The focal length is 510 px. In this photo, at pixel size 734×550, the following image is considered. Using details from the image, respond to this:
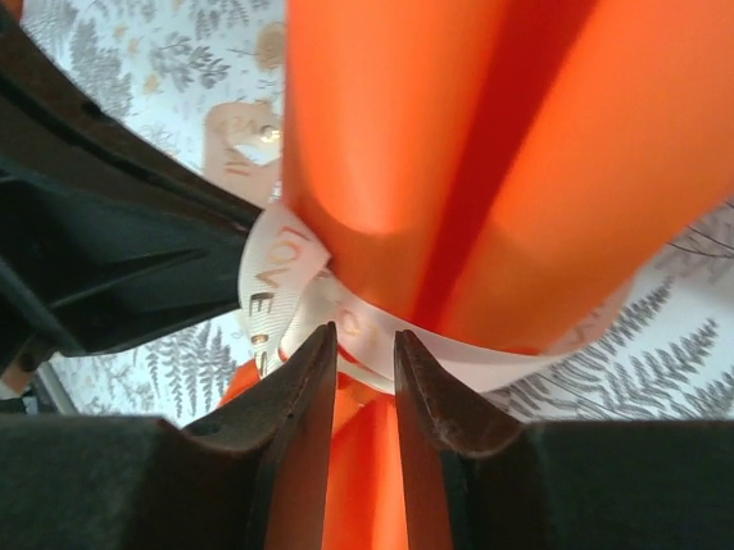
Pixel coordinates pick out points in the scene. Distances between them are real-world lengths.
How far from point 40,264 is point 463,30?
134 mm

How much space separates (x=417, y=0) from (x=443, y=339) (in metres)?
0.088

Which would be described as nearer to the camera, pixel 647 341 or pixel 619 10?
pixel 619 10

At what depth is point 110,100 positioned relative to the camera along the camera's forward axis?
0.427 m

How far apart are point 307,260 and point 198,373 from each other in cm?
24.0

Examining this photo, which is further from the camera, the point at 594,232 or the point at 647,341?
the point at 647,341

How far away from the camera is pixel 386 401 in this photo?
0.175 m

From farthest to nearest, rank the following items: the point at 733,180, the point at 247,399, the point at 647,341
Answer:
the point at 647,341, the point at 733,180, the point at 247,399

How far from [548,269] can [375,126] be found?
0.194ft

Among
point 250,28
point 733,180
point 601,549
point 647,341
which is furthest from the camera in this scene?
point 250,28

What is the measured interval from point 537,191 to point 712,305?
82mm

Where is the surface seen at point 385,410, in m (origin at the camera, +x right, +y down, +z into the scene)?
(0.006, 0.047, 0.176)

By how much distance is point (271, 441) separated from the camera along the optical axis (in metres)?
0.067

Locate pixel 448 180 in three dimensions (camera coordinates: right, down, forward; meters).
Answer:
(0.023, -0.027, 0.141)

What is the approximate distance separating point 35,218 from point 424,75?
116 millimetres

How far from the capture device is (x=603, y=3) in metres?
0.113

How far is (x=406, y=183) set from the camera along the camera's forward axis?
0.138m

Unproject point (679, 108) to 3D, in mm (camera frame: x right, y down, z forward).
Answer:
(66, -35, 106)

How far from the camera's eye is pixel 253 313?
138 millimetres

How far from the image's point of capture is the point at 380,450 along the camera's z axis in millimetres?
181

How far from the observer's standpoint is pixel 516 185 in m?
0.132

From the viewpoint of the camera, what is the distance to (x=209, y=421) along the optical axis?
7.9cm
